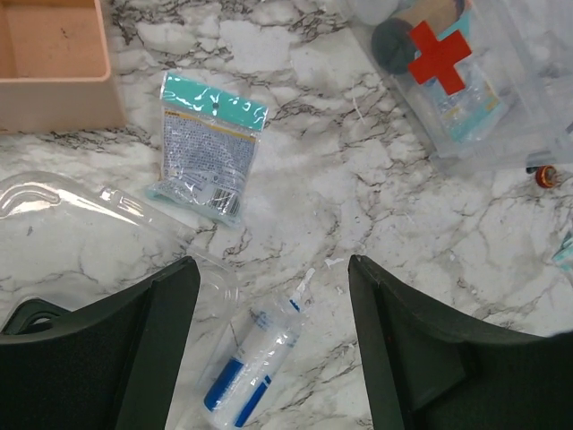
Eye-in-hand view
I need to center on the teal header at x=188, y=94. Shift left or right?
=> left
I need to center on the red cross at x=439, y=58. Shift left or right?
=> right
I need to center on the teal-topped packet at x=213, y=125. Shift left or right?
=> left
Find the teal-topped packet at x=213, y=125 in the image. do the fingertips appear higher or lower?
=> lower
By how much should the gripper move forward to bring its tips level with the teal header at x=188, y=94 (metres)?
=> 0.143 m
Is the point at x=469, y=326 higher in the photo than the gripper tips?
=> no
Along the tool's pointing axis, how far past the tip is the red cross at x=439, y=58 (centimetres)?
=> 17.1 cm
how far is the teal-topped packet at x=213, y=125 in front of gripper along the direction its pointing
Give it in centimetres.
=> 13.2 cm
